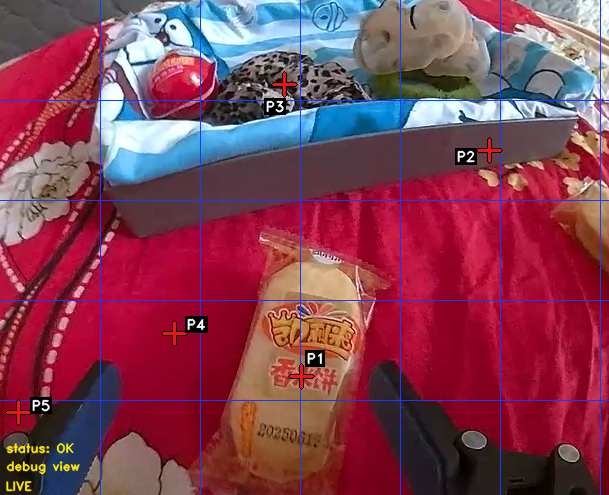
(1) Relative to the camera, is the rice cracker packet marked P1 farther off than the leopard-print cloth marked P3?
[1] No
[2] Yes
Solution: [1]
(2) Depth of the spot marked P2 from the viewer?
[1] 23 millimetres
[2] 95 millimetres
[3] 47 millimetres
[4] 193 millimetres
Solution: [4]
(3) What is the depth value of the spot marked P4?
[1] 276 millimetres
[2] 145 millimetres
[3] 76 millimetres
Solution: [2]
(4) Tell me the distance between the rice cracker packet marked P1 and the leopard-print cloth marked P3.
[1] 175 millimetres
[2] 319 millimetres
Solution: [1]
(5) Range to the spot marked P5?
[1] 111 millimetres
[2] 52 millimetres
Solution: [1]
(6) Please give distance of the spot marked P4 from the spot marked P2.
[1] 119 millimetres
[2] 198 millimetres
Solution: [2]
